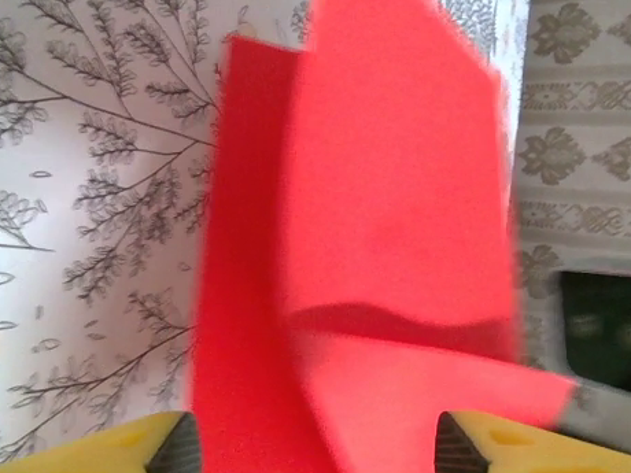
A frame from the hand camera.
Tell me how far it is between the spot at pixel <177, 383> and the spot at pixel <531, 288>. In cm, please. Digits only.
55.5
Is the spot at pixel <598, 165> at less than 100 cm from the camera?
yes
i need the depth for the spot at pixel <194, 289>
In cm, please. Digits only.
18.4
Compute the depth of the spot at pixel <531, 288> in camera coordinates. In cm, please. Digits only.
64.5
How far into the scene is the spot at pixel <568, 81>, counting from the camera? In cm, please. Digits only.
61.0
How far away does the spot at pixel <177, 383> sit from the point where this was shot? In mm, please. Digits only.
183
